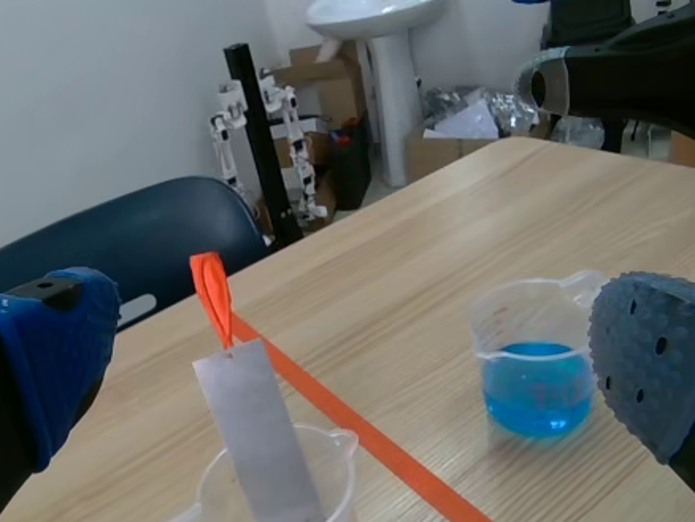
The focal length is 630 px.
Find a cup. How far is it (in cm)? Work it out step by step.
Pixel: (532, 322)
Endpoints: (538, 280), (538, 437)
Apparent span = 437 - 280 = 157 px
Physical span ~ 11.4 cm
Distance from the camera = focal length * physical span / apparent span = 630 * 11.4 / 157 = 45.7 cm
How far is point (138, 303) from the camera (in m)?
0.871
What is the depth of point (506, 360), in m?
0.414
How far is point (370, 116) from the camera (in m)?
2.556
